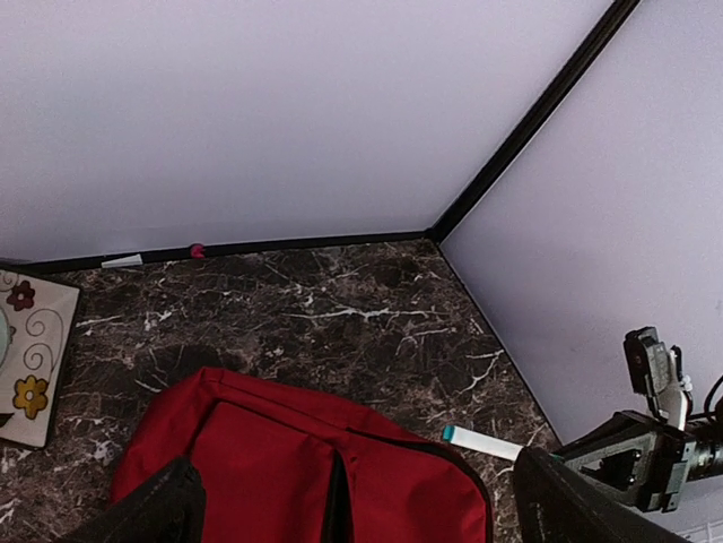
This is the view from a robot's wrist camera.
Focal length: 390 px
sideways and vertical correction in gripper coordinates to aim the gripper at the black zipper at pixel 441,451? right by 106 millimeters and down by 287 millimeters
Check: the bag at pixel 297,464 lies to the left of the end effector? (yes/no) yes
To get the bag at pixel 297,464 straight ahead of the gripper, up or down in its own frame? down
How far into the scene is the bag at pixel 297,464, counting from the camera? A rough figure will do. approximately 383 millimeters
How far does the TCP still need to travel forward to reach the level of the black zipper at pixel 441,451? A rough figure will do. approximately 244 millimeters
